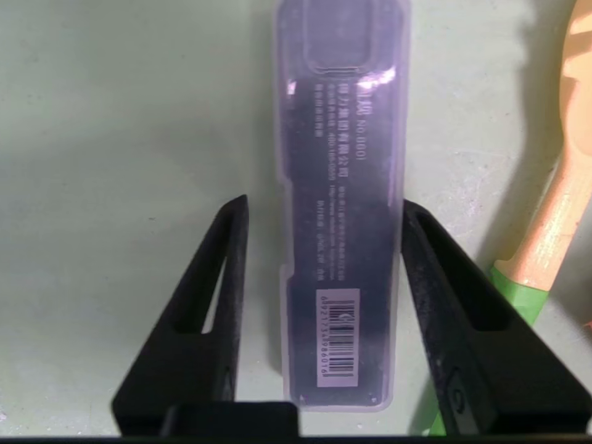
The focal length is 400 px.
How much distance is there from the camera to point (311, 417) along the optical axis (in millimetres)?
145

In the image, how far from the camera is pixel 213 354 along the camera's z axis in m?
0.080

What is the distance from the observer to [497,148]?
121 mm

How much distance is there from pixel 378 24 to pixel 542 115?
58 mm

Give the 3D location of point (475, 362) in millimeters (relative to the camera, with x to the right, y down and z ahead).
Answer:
(35, 28, 79)

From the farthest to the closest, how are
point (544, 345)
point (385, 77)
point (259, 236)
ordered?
point (259, 236)
point (385, 77)
point (544, 345)

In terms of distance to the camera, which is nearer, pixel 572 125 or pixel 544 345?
pixel 544 345

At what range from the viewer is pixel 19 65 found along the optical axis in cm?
11.4

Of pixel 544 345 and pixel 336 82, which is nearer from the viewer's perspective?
pixel 544 345

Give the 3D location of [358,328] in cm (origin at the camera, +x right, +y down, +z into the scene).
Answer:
(1.9, 3.2, 11.9)

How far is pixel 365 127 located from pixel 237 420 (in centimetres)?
7.7

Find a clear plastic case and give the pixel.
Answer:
[340, 216]

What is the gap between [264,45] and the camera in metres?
0.113

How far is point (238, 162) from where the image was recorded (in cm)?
12.2

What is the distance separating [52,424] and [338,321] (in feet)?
0.386

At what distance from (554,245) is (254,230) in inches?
3.49

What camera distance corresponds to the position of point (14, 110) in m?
0.117

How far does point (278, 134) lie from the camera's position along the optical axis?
11.8cm
